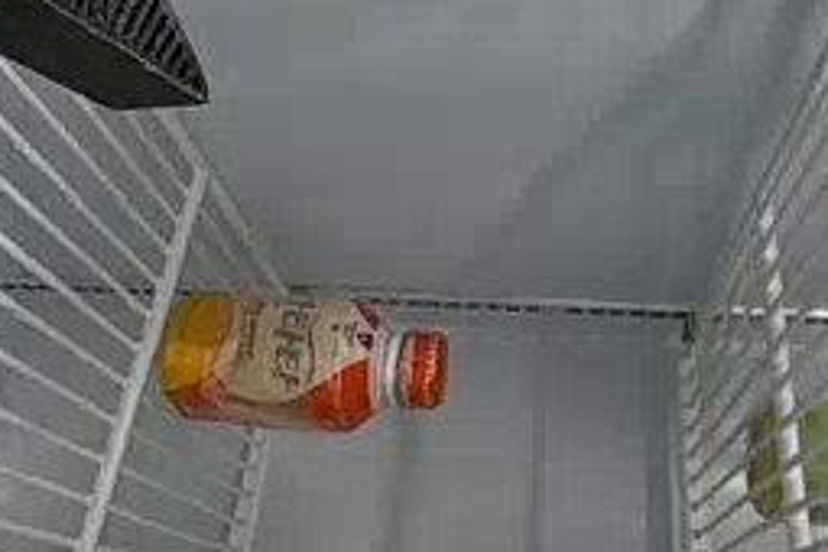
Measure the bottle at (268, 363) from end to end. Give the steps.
Actual size: about 12.8 cm
Edge pixels: (163, 358), (445, 372)
Size in the image = sqrt((445 - 163)^2 + (372 - 358)^2) = 282 px
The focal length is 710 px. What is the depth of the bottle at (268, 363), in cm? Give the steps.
Distance = focal length * actual size / size in the image = 710 * 12.8 / 282 = 32.2 cm
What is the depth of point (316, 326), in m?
0.32
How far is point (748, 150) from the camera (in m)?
0.33
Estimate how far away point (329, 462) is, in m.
0.48
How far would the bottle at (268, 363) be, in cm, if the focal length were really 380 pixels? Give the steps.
Distance = focal length * actual size / size in the image = 380 * 12.8 / 282 = 17.2 cm
